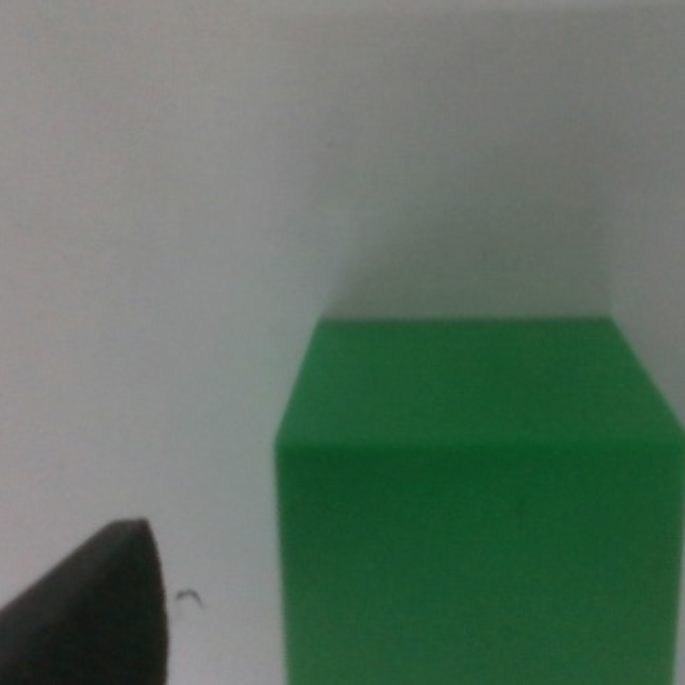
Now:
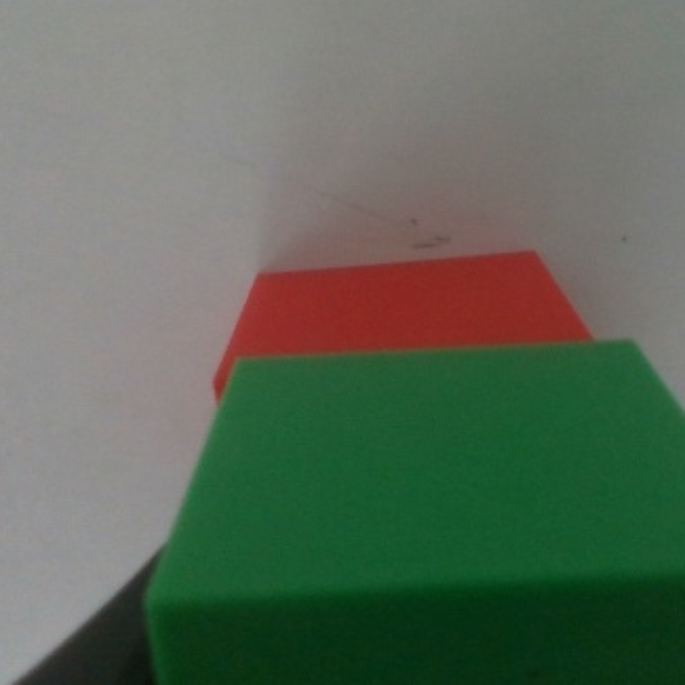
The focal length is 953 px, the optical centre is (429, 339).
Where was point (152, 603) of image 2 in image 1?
on the gripper
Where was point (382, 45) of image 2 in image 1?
out of view
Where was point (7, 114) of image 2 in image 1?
out of view
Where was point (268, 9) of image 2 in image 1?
out of view
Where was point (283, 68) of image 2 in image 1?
out of view
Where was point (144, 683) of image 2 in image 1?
on the gripper
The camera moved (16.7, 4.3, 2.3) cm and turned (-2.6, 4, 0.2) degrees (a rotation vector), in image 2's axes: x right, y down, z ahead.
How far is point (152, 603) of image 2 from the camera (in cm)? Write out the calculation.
In image 1: it moves with the camera, so can't triangulate
Estimated depth ≈ 7.6 cm
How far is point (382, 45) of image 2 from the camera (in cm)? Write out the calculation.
In image 1: out of view, so can't triangulate
Estimated depth ≈ 15.7 cm
